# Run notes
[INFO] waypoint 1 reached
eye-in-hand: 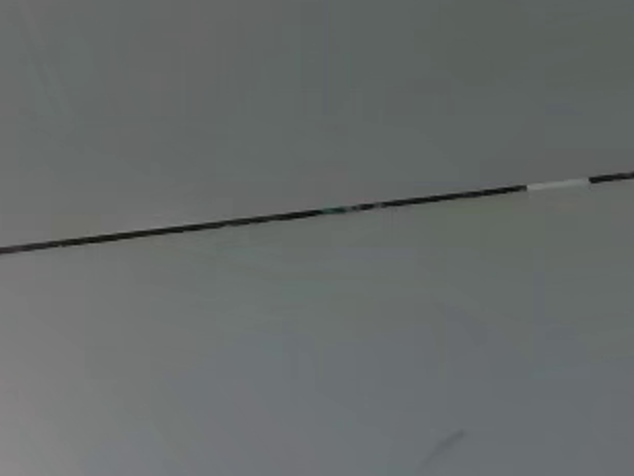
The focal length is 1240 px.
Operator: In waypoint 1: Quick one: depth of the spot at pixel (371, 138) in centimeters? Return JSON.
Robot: {"estimate_cm": 78.9}
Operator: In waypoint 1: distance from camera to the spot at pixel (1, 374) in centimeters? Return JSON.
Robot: {"estimate_cm": 91.2}
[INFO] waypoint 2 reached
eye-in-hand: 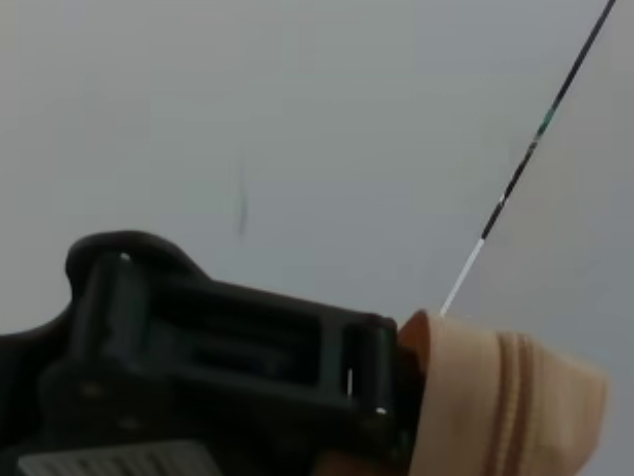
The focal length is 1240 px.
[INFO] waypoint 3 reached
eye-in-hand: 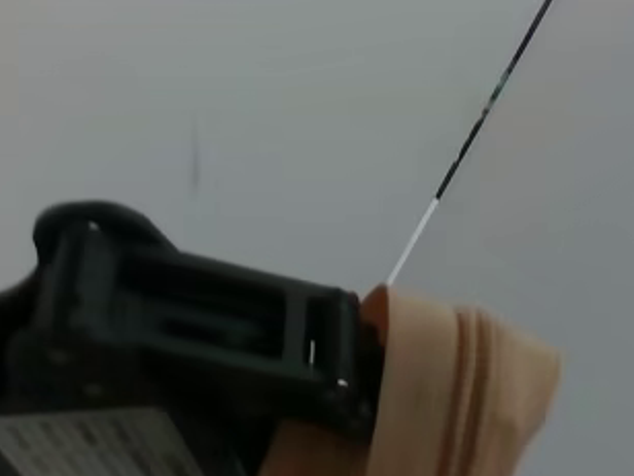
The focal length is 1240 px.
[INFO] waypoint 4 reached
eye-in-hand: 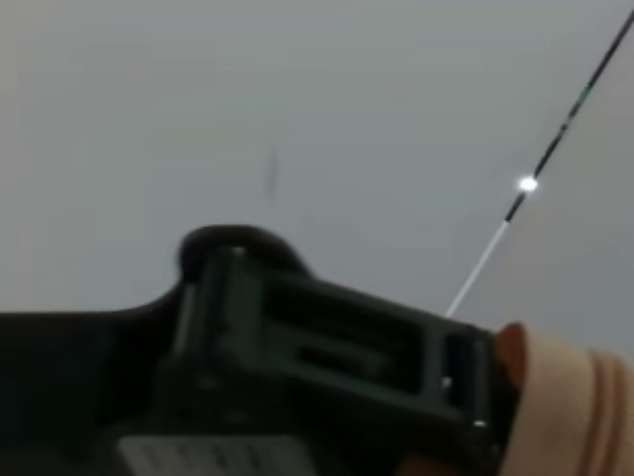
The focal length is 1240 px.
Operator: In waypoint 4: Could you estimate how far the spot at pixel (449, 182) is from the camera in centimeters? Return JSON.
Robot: {"estimate_cm": 81.7}
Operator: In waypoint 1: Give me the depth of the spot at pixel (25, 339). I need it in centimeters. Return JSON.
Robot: {"estimate_cm": 91.3}
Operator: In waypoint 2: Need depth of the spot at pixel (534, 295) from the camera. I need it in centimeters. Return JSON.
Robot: {"estimate_cm": 81.3}
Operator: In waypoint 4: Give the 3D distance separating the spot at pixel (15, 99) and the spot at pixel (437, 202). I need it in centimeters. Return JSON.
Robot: {"estimate_cm": 26.9}
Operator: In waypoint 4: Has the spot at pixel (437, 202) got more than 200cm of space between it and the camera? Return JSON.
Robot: {"estimate": false}
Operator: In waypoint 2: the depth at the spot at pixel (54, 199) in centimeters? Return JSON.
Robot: {"estimate_cm": 75.5}
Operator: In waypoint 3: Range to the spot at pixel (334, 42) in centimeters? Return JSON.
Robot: {"estimate_cm": 83.1}
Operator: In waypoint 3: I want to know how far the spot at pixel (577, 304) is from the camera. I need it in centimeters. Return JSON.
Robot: {"estimate_cm": 74.0}
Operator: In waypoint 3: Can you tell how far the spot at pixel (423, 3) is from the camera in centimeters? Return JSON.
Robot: {"estimate_cm": 85.9}
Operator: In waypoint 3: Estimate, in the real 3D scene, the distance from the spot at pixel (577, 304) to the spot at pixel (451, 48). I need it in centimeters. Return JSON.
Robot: {"estimate_cm": 22.5}
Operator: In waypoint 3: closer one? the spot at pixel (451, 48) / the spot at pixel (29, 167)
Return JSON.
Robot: {"estimate": "spot at pixel (29, 167)"}
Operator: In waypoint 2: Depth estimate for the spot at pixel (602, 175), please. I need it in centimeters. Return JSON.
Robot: {"estimate_cm": 82.4}
